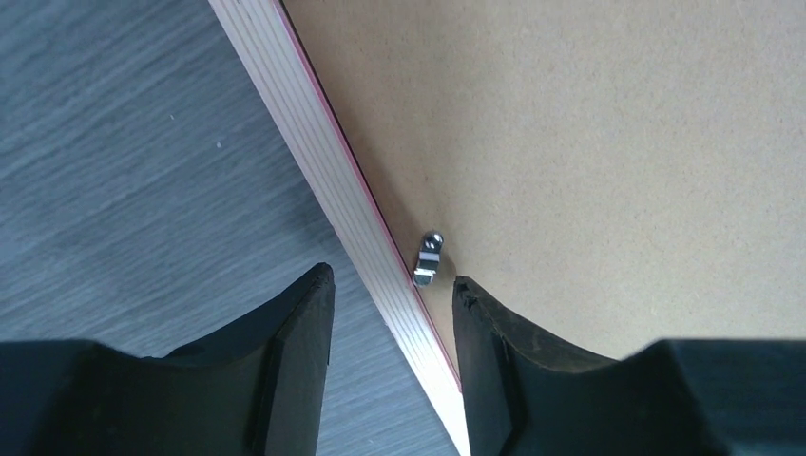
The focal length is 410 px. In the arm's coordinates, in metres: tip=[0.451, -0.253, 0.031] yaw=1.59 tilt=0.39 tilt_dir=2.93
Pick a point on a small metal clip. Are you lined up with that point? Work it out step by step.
Small metal clip: at (424, 275)
Where the gripper would land: (394, 278)
Gap right in the image ≈ 0.011 m
Gap up in the image ≈ -0.002 m
Image right, in the arm's axes = (cos(yaw), sin(yaw)) = (cos(1.59), sin(1.59)) = (-0.019, 1.000)
Image up, in the arm's axes = (-sin(yaw), cos(yaw)) = (-1.000, -0.019)
Move = gap right × image right + gap up × image up = 0.011 × (-0.019, 1.000) + (-0.002) × (-1.000, -0.019) = (0.002, 0.011) m
Goal = tip + move = (0.451, -0.253) + (0.002, 0.011) = (0.453, -0.242) m
Length of the move = √(0.002² + 0.011²) = 0.011 m
Lined up (within 0.02 m)? 0.011 < 0.02, so yes
